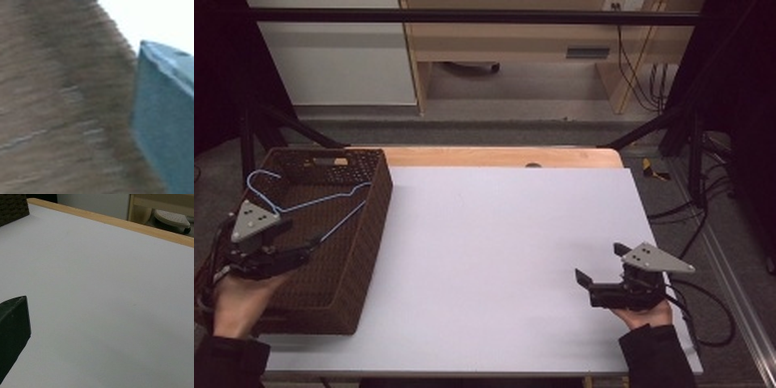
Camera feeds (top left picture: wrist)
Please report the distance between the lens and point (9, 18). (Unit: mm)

Approximately 346 mm.

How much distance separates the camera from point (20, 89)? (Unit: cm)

Approximately 31.4 cm.

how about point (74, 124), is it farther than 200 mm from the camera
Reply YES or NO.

YES.

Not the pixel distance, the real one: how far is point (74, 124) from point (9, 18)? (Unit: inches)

Approximately 4.3 in.

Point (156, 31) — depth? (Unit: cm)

Approximately 35.8 cm.

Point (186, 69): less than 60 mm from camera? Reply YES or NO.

NO.

